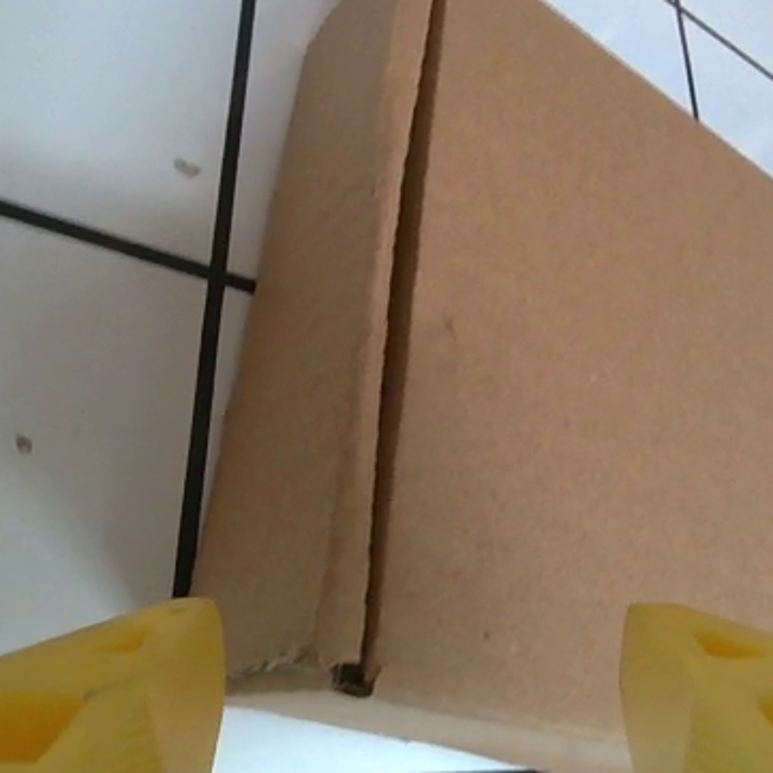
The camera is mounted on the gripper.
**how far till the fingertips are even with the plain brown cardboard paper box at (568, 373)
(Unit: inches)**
2.8

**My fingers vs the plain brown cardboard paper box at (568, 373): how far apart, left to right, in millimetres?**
28 to the right

